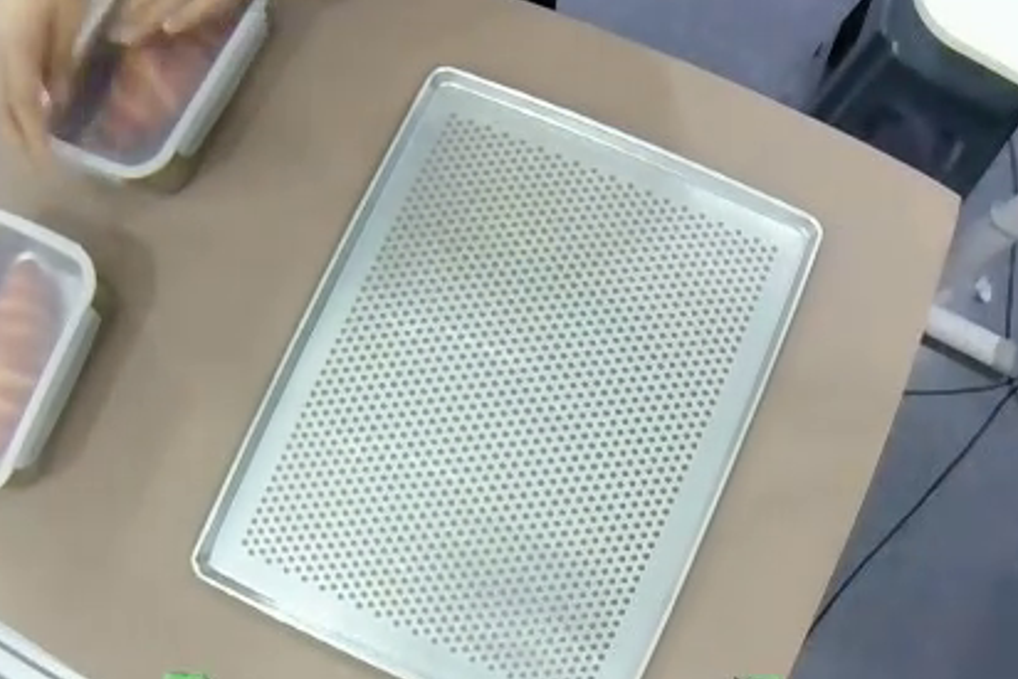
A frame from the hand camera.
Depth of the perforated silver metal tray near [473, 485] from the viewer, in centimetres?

59.8 cm.

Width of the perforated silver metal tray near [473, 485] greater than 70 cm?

No.

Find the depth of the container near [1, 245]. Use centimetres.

60.2 cm.

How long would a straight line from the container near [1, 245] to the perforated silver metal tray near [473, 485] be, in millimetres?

397 mm.

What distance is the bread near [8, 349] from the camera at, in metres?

0.598 m.

